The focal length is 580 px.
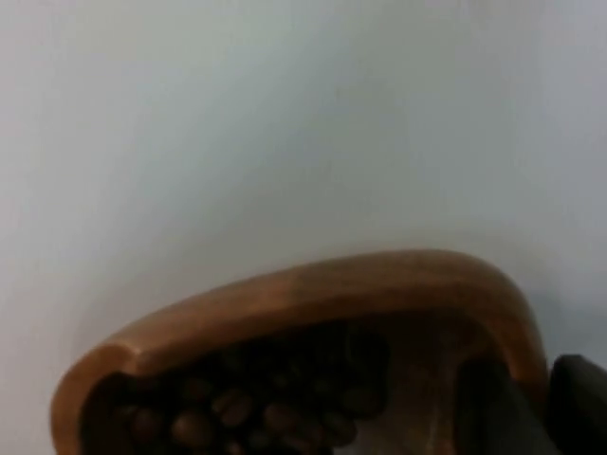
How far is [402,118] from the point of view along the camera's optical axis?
0.401 feet

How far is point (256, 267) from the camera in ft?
0.406

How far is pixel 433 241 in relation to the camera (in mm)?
125

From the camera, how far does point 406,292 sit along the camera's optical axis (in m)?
0.101

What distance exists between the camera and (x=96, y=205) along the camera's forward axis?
12.1cm

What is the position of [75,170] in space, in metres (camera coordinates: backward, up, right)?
(-0.120, 0.015, -0.047)

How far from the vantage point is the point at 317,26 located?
0.119 meters

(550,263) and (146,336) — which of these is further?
(550,263)

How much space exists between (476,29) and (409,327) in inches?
2.49

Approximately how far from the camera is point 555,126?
124mm

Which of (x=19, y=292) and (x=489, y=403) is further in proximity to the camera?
(x=19, y=292)

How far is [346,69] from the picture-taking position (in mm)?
121

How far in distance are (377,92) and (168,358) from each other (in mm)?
68

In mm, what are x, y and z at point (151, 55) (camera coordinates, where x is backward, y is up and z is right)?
(-118, 38, -31)

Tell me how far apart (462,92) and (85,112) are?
0.256 ft

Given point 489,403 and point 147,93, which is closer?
point 489,403

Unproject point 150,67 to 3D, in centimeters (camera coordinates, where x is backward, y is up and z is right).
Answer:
(-11.8, 3.6, -3.1)

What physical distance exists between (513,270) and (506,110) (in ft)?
0.113

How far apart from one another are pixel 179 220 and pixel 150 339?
0.102ft

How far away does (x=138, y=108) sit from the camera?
11.9 cm

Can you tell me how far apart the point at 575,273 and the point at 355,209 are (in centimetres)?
5.0
